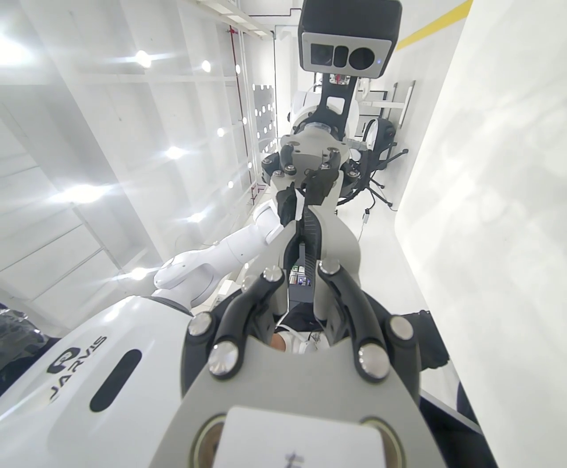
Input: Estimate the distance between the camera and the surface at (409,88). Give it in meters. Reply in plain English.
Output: Approximately 2.27m.
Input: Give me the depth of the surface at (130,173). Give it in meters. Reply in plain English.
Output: Roughly 3.36m.
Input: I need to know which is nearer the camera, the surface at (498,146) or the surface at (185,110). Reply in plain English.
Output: The surface at (498,146), by the look of it.
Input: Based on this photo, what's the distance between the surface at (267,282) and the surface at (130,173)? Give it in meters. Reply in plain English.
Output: The distance is about 4.43m.
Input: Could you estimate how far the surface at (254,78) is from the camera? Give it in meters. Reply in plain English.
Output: Around 5.88m.
